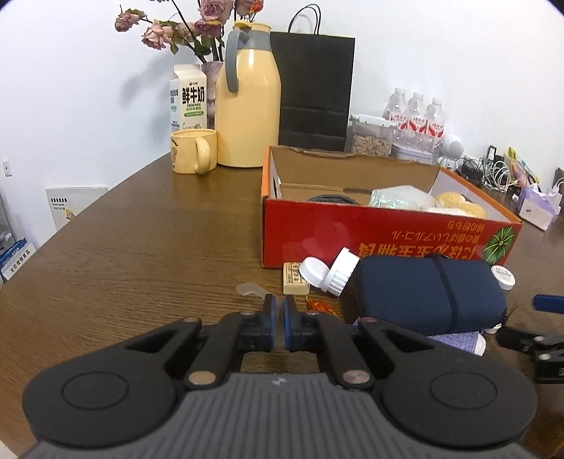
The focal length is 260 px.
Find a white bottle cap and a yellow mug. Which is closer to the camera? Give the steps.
White bottle cap: at (343, 267), depth ≈ 20.1 cm
Yellow mug: at (192, 147), depth ≈ 45.5 cm
Comparison: 20.1 < 45.5
Closer to the camera: white bottle cap
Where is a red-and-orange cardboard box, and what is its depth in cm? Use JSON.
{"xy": [300, 228], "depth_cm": 22.7}
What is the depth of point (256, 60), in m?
0.434
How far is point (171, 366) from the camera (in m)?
0.066
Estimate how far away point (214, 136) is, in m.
0.486
